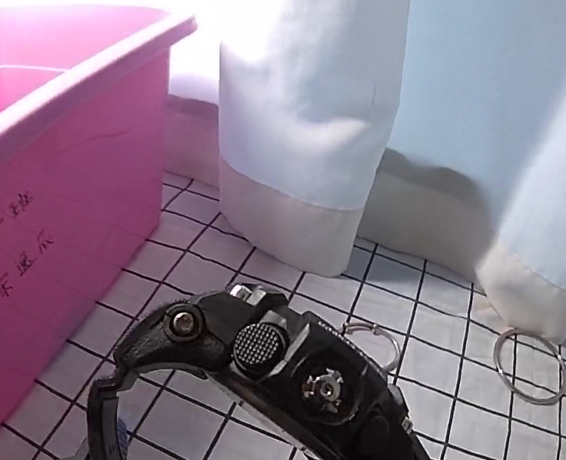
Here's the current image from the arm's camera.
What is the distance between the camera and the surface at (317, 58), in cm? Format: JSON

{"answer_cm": 28.7}

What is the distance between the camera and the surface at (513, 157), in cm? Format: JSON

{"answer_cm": 32.7}

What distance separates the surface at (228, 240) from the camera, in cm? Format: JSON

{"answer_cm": 40.2}

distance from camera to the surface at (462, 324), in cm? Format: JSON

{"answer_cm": 36.0}

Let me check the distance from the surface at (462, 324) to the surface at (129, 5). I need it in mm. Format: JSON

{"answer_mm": 360}

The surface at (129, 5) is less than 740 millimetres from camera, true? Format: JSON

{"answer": true}

